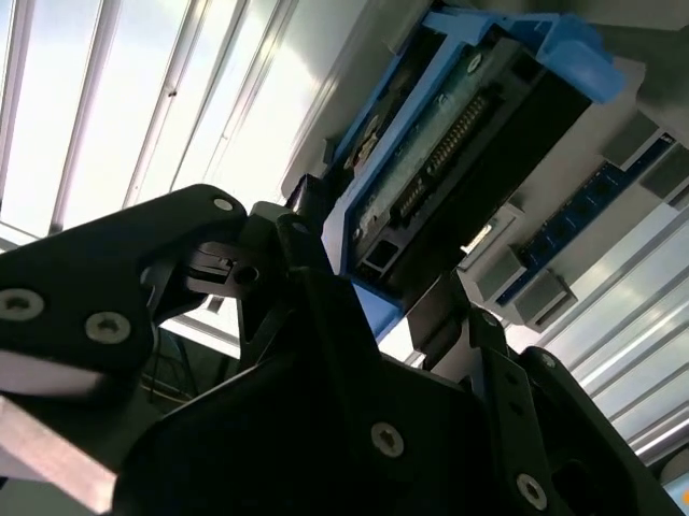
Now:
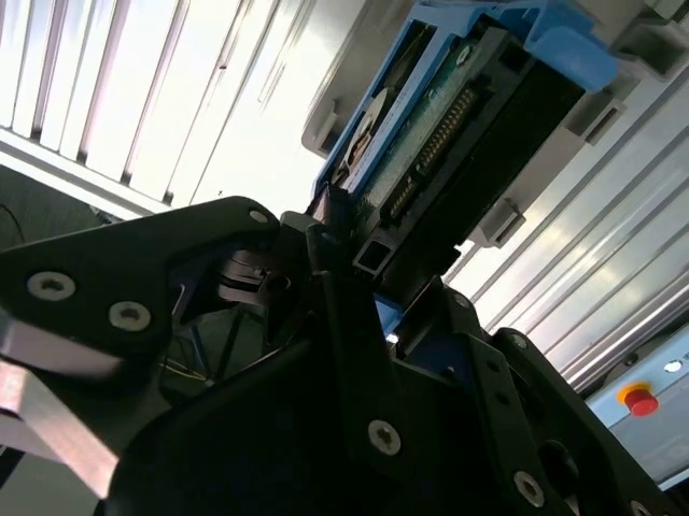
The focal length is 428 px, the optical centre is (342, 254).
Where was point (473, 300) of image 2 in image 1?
hidden
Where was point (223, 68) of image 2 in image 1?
[173, 94]
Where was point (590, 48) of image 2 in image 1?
moved
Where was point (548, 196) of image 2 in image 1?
[613, 256]
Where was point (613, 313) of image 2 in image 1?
[682, 391]
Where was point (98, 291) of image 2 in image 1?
on the gripper
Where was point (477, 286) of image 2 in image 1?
hidden
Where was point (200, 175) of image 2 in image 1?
hidden
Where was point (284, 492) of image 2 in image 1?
on the gripper
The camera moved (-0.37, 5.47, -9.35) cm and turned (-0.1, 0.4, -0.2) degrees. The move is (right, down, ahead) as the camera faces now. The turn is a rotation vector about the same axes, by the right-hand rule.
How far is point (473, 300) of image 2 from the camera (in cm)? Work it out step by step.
In image 1: hidden, so can't triangulate
Depth by eye ≈ 45.6 cm
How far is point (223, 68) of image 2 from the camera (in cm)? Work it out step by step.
In image 1: (173, 94)
Lens distortion: small
Corrected for the turn = (173, 94) rotated by (0.1, -0.4, 0.2) degrees = (170, 92)
Shift in x = 170 - 223 = -53 px
Pixels from centre = 170 - 342 = -172 px
Depth = (focal length * move right - pixels from centre * move ahead) / shift = (428 * (-0.37) - (-172) * (-9.35)) / (-53) = (-158.36 - 1608.2) / (-53) = -1766.56 / (-53) = 33.3 cm
